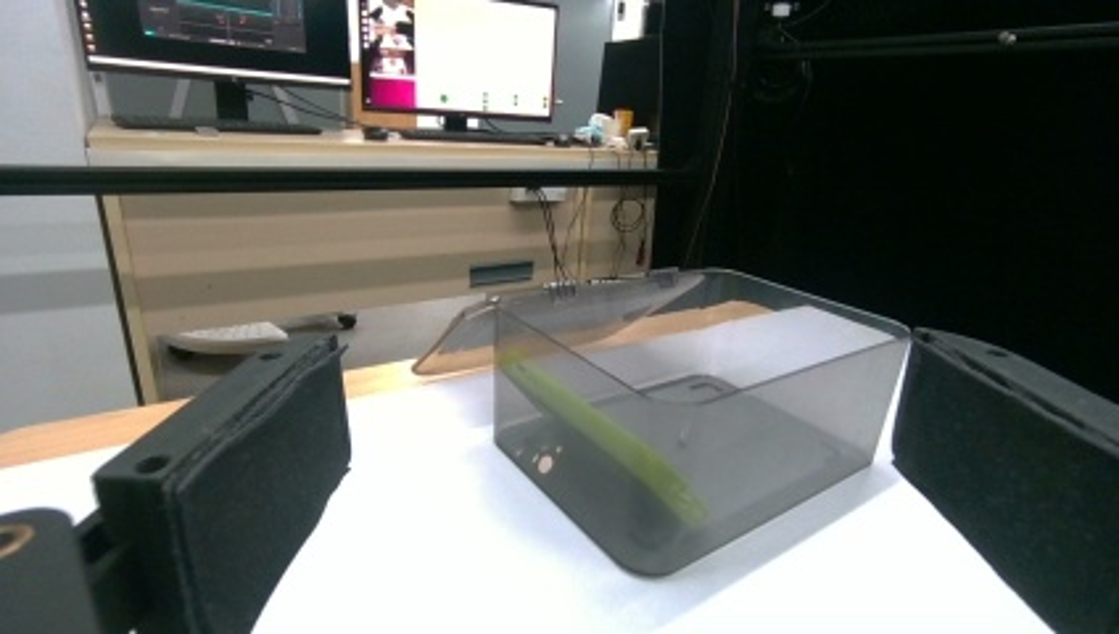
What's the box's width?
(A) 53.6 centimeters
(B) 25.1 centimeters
B
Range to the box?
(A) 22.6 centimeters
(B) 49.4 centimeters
B
